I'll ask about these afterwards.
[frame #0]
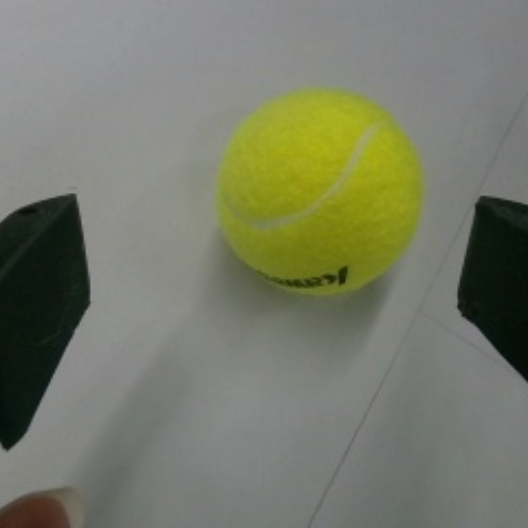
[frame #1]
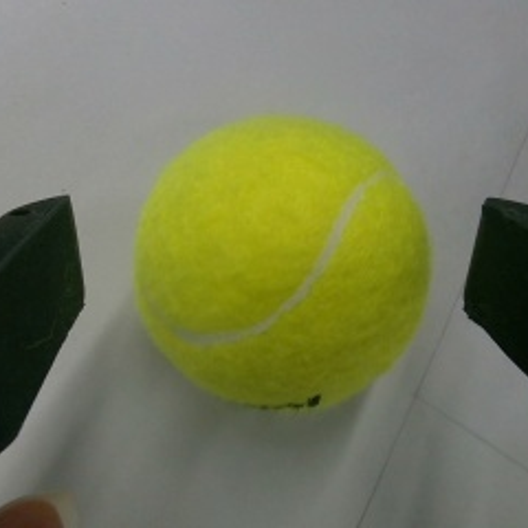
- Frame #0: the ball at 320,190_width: 2.4 inches
